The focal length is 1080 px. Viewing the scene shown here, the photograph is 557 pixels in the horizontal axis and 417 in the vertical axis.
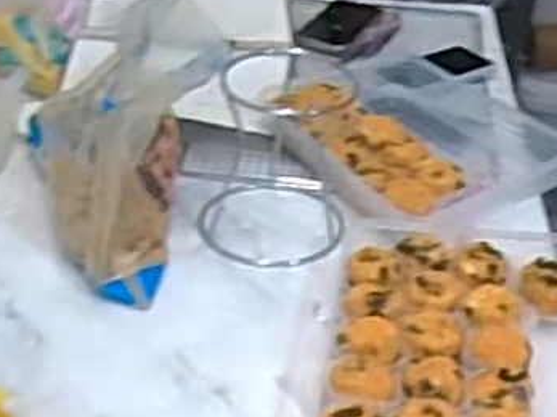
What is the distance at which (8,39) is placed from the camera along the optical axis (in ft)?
3.960

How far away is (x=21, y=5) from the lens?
4.114 ft

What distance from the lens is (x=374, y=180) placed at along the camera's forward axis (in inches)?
40.80

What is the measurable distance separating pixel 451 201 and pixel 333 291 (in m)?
0.149

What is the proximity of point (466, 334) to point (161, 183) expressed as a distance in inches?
12.35

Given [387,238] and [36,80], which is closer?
[387,238]

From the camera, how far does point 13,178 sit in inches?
42.02

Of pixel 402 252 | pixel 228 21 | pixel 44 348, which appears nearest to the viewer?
pixel 44 348

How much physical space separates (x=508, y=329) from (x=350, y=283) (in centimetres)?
13.7

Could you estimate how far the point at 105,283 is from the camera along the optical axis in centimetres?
92.2

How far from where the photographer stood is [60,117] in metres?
1.020

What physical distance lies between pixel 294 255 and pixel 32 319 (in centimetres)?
24.6

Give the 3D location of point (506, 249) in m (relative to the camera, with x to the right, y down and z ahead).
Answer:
(0.198, 0.036, 0.953)

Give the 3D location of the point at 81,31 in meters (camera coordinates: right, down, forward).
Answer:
(-0.234, -0.210, 1.283)

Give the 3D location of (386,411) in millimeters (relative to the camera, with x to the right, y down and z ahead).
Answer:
(78, 148, 783)

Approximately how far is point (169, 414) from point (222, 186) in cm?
32.7

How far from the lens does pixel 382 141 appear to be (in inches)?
42.98

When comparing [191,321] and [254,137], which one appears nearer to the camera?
[191,321]

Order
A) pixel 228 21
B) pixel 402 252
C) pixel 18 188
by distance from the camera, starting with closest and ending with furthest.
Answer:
pixel 402 252
pixel 18 188
pixel 228 21

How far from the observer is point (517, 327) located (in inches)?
34.12

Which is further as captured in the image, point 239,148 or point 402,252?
point 239,148

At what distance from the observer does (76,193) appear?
0.949 meters

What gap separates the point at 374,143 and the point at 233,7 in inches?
13.73
